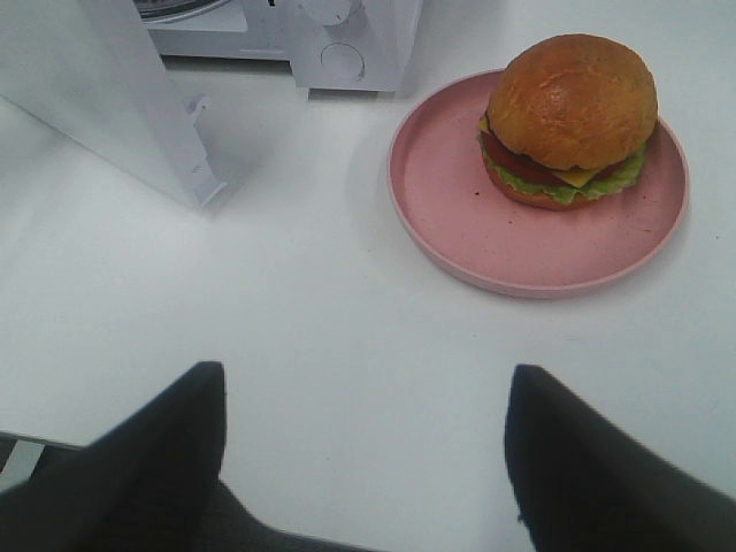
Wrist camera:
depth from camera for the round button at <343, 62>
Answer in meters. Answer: ~0.456 m
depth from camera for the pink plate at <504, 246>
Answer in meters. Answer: ~0.383 m
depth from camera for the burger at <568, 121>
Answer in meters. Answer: ~0.334 m
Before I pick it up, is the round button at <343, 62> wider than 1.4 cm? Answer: Yes
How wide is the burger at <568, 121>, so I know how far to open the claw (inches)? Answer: ~3.8 in
